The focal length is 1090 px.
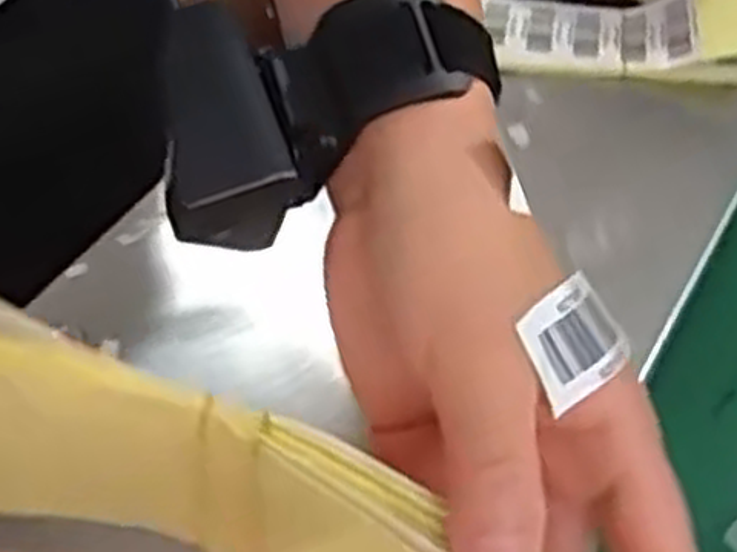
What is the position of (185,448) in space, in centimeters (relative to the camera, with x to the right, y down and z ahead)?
(-4.3, 4.1, 27.9)

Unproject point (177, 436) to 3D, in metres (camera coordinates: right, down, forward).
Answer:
(-0.045, 0.038, 0.279)

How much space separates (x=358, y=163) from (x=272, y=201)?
25 mm

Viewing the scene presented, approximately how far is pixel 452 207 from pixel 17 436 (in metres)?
0.12

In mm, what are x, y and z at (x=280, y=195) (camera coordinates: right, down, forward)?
(-22, -22, 294)

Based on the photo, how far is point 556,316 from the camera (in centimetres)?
26.7

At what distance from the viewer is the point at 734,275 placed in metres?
0.49

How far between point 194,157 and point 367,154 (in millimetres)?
45

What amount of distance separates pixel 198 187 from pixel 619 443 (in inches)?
4.96

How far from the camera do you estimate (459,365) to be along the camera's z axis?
250mm

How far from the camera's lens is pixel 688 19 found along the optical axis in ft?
1.82

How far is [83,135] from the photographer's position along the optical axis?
0.63 m

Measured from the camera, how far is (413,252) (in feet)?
0.88

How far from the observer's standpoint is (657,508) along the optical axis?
0.27m

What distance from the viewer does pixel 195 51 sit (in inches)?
12.03

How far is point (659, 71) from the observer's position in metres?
0.55
